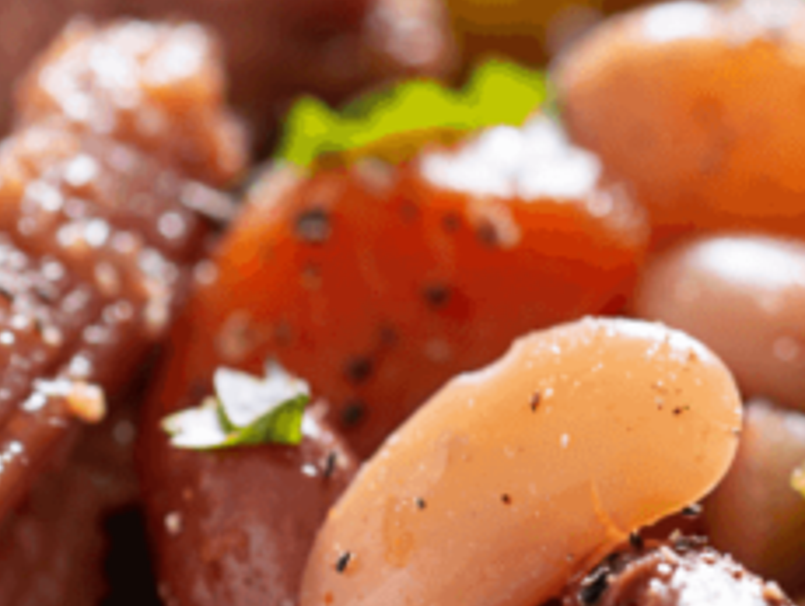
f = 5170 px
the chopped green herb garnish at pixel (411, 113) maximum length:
1.1 cm
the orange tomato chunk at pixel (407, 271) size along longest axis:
2.1 cm
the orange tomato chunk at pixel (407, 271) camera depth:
21.6 cm
